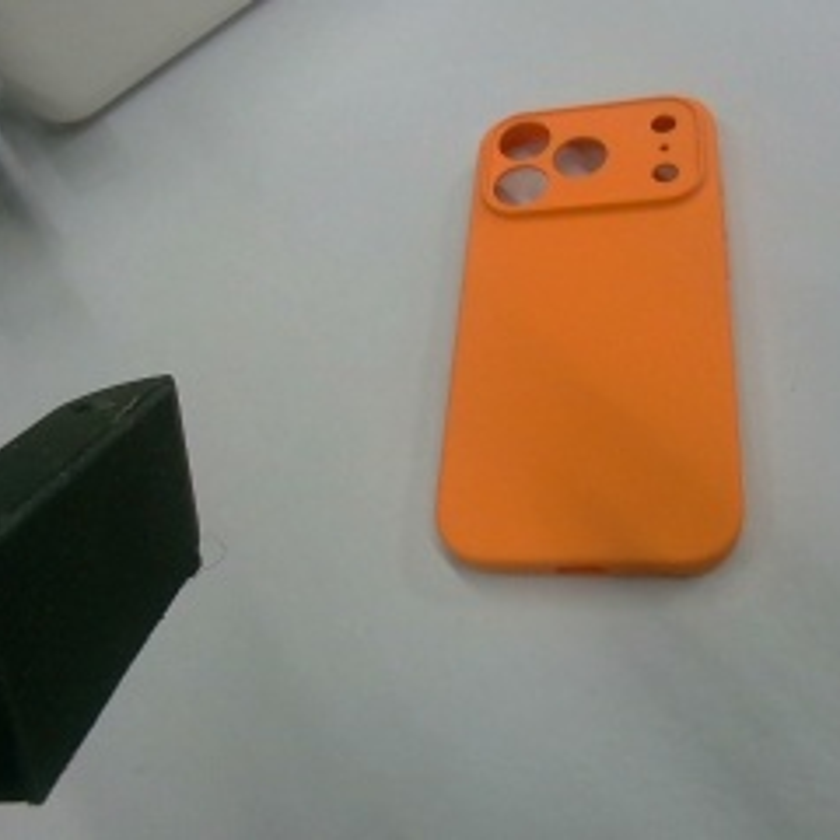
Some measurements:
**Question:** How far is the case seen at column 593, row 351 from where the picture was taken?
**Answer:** Around 20.4 centimeters.

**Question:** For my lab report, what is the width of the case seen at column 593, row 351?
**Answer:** 7.5 centimeters, roughly.

